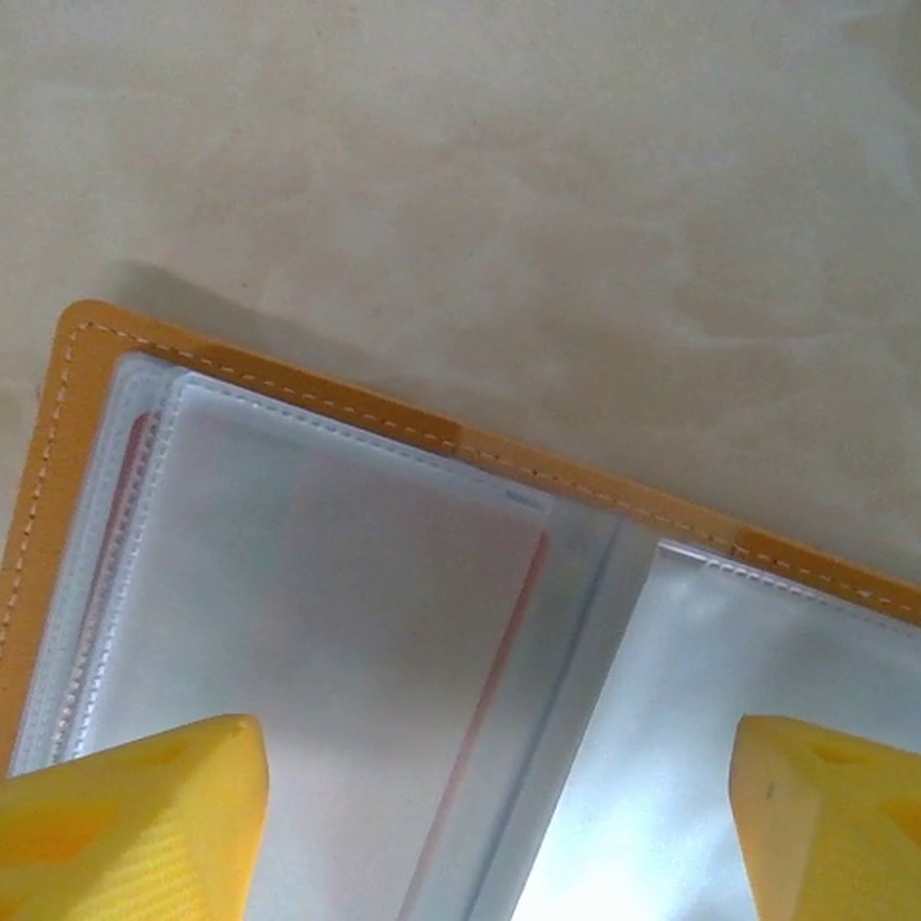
Query: In this wrist-cam shot, is the open card holder @ column 363, row 614 on the left or the right side of the fingers?
Result: I'd say left.
Query: Compute the depth of the open card holder @ column 363, row 614 in camera coordinates.
Result: About 10.8 cm from the camera.
